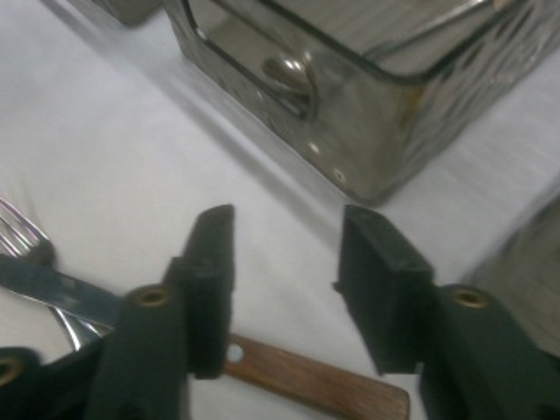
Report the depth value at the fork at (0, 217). About 18.2 centimeters
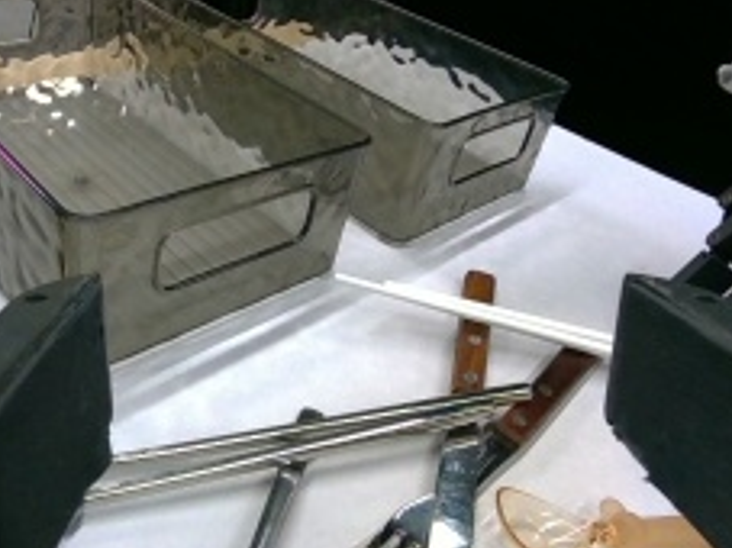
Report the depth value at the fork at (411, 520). About 25.0 centimeters
